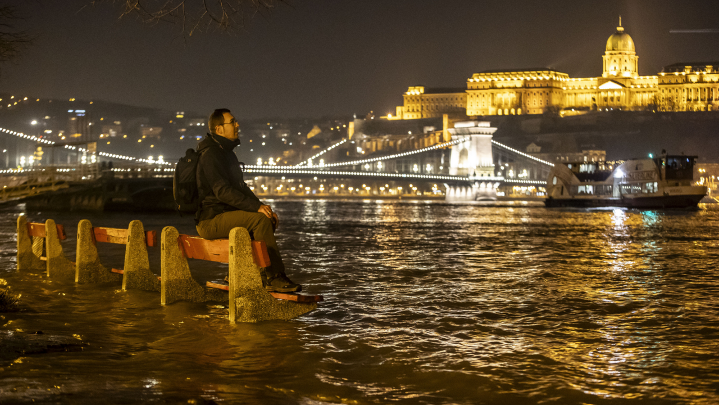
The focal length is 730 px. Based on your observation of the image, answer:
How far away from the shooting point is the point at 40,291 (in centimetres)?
733

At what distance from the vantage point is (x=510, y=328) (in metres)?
5.69

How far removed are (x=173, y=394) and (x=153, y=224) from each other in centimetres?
2482

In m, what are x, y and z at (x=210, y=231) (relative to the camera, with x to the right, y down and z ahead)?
(-1.17, 0.23, 5.71)

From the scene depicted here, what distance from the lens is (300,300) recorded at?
5.87 metres

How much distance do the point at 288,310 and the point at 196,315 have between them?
769mm

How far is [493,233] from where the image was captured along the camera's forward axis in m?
21.1

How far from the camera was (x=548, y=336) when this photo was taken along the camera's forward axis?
534cm

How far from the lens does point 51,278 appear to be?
27.0ft

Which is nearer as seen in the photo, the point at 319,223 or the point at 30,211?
the point at 319,223

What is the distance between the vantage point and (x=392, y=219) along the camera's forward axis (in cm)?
3344

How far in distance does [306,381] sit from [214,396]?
0.59 meters

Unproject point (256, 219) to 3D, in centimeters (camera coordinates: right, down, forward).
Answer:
(-78, 13, 551)

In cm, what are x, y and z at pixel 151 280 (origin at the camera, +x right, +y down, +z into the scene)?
(-208, 79, 731)

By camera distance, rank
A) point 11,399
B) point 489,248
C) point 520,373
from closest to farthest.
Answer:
point 11,399
point 520,373
point 489,248

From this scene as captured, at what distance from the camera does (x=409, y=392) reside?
12.9 feet

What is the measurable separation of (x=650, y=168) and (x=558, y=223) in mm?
25770

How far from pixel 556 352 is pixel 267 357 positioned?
6.19 ft

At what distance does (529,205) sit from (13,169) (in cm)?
4438

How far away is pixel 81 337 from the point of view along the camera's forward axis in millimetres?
5078

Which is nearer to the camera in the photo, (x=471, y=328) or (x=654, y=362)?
(x=654, y=362)

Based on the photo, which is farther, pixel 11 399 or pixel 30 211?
pixel 30 211

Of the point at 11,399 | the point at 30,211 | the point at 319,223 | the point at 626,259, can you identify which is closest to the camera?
the point at 11,399
